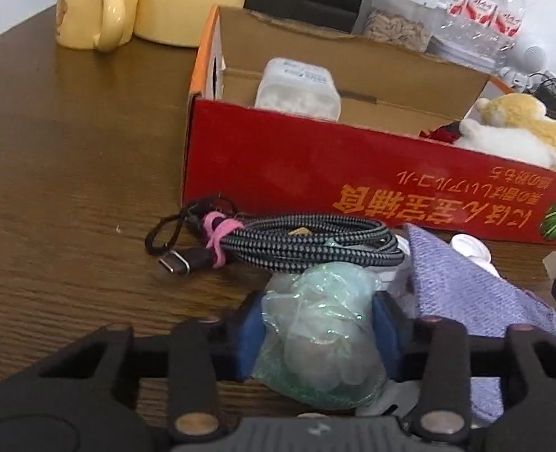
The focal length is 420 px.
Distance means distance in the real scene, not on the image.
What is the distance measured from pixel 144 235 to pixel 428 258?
14.5cm

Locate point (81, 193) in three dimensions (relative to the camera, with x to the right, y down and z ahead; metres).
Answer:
(-0.117, -0.018, 0.231)

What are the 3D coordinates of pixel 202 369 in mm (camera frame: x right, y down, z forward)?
(-16, 29, 80)

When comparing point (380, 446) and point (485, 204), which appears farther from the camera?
point (485, 204)

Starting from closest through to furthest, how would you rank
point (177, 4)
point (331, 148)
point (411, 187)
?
1. point (331, 148)
2. point (411, 187)
3. point (177, 4)

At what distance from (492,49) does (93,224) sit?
0.721 m

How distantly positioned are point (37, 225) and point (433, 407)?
0.699 ft

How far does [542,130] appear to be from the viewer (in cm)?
26.8

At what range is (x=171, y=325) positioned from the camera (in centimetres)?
18.2

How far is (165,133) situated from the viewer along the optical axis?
0.299 metres

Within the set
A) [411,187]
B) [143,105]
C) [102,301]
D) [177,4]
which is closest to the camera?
[102,301]

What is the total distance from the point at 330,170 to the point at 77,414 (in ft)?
0.614

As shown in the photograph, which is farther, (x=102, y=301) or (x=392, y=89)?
(x=392, y=89)

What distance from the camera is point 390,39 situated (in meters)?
0.567

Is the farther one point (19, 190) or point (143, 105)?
point (143, 105)

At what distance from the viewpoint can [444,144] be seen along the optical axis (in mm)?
220

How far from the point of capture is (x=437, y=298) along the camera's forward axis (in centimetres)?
16.1

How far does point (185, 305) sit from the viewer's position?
19.2 cm

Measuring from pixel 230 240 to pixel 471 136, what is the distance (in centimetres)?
19.1

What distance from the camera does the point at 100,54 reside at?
1.294 feet

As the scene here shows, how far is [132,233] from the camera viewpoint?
21.8cm

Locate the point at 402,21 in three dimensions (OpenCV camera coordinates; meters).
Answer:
(0.178, -0.299, 0.546)

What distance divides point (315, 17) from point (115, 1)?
0.316m
